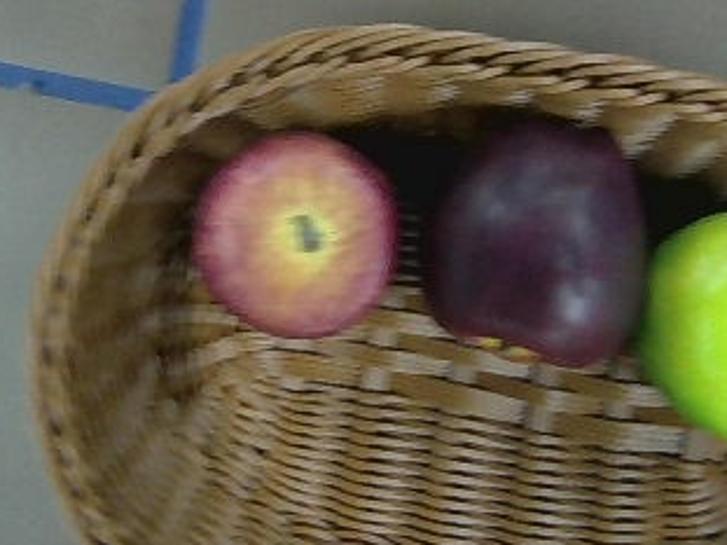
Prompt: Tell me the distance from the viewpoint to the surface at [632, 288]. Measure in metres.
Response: around 0.367 metres

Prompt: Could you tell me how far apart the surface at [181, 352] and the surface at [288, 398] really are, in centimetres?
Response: around 4.6 centimetres

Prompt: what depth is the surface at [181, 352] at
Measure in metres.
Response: around 0.428 metres

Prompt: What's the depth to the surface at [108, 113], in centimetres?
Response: around 42.8 centimetres

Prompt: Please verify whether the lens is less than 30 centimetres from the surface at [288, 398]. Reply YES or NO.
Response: NO

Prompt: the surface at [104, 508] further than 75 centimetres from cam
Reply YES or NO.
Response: NO

